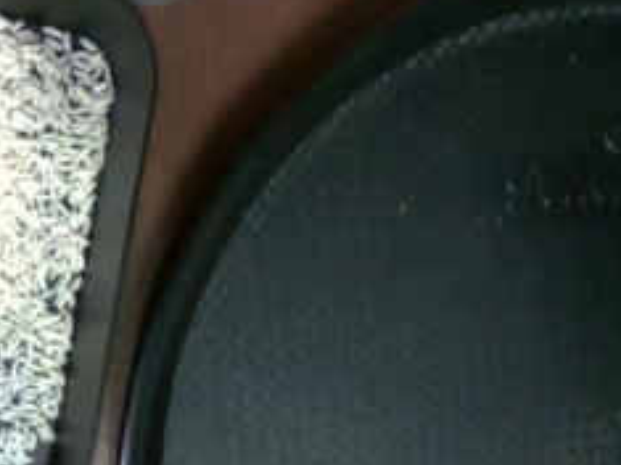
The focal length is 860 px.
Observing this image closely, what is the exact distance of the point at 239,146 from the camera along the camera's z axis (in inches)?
11.09

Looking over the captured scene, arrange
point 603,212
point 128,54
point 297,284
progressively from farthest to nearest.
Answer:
point 603,212 > point 297,284 > point 128,54

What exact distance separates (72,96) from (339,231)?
3.77 inches

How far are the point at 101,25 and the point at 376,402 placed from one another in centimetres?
15.3

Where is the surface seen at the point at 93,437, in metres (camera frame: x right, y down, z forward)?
(-0.070, 0.066, 0.268)

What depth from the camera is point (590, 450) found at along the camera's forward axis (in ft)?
1.062

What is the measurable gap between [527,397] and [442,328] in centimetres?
4.3

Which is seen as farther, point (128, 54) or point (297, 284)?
point (297, 284)

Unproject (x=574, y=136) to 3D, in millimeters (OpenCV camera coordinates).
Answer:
(91, -33, 311)

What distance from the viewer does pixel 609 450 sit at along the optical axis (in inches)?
12.83

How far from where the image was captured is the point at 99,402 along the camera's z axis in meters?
0.269

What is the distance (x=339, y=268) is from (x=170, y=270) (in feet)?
0.187

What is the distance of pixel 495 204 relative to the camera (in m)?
0.304

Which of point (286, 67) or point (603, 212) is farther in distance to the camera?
point (603, 212)

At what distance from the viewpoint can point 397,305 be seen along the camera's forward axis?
0.297m

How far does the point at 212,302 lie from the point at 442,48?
112mm

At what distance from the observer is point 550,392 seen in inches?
12.48

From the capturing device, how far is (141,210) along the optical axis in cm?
27.4

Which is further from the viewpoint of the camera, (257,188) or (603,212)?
(603,212)

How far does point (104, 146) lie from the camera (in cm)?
26.4

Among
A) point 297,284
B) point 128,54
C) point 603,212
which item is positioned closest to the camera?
point 128,54

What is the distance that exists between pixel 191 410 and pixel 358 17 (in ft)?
0.461

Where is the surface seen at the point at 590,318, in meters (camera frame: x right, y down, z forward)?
(0.100, 0.032, 0.319)
